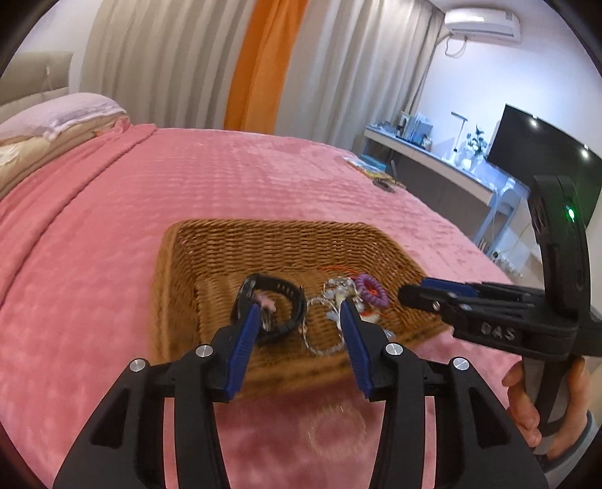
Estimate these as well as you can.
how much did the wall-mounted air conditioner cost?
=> i can't tell its price from a photo.
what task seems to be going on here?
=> sorting or picking up accessories
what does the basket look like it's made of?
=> it seems to be made of woven wicker or rattan.
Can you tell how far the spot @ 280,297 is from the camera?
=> I'd estimate 0.225 m.
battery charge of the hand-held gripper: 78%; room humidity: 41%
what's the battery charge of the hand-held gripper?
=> the hand-held gripper's battery is at 78%.
